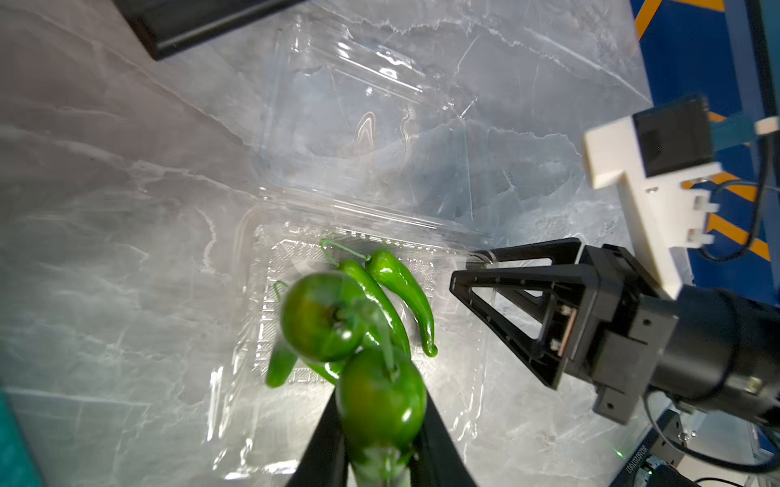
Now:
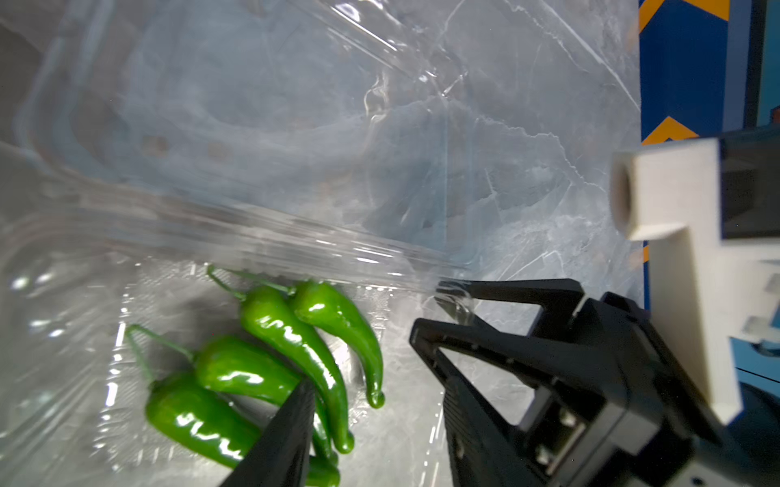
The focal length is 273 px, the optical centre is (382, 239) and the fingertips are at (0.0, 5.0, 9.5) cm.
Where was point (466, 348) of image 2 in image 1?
[491, 282]
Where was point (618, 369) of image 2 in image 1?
[595, 270]
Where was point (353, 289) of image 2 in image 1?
[408, 262]
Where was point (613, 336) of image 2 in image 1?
[597, 260]
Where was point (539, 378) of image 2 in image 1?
[544, 287]
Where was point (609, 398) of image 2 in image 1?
[587, 284]
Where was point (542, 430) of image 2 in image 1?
[552, 330]
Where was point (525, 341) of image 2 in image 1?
[532, 268]
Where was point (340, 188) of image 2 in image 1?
[392, 192]
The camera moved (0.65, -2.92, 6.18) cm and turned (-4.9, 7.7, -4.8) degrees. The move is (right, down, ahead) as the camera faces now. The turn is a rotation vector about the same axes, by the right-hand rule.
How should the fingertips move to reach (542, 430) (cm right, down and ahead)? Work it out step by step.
Same point in image 1: (552, 330)
Lens distortion: small
Corrected for the turn = (552, 330) rotated by (4.9, -7.7, 4.8) degrees = (495, 311)
Disparity in y = 311 - 430 = -119 px
Pixels from centre = 311 - 239 = 72 px
Depth = (focal length · move down - pixels from centre · move ahead) / disparity = (273 · (-2.92) - 72 · 6.18) / (-119) = (-797.16 - 444.96) / (-119) = -1242.12 / (-119) = 10.4 cm
Right of the camera ≈ 6.1 cm
Down from the camera ≈ 6.8 cm
Offset = (right, down, depth) - fingertips = (6.1, 6.8, 10.4) - (0.0, 5.0, 9.5) = (6.1, 1.8, 0.9) cm
Between the fingers? no
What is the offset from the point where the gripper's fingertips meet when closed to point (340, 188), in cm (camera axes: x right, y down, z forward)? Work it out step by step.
Same point in image 1: (392, 192)
Lens distortion: small
Corrected for the turn = (392, 192) rotated by (4.9, -7.7, 4.8) degrees = (360, 167)
Disparity in y = 167 - 188 = -21 px
Pixels from centre = 167 - 239 = -72 px
Depth = (focal length · move down - pixels from centre · move ahead) / disparity = (273 · (-2.92) - (-72) · 6.18) / (-21) = (-797.16 - (-444.96)) / (-21) = -352.2 / (-21) = 16.8 cm
Right of the camera ≈ -2.6 cm
Down from the camera ≈ -2.9 cm
Offset = (right, down, depth) - fingertips = (-2.6, -2.9, 16.8) - (0.0, 5.0, 9.5) = (-2.6, -7.9, 7.3) cm
Between the fingers? no
